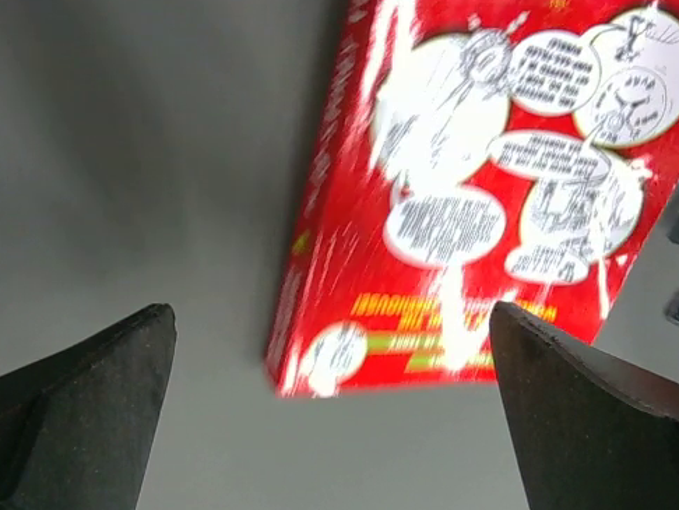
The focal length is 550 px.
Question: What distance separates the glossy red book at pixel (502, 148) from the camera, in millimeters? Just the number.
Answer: 169

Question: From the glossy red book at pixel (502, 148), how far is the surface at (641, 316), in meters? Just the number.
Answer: 0.180

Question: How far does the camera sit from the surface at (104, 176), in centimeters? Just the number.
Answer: 14.2

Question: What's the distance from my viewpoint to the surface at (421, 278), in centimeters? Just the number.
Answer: 18.1

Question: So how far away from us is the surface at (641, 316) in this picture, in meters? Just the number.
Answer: 0.294

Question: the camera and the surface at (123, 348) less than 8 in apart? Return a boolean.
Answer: True

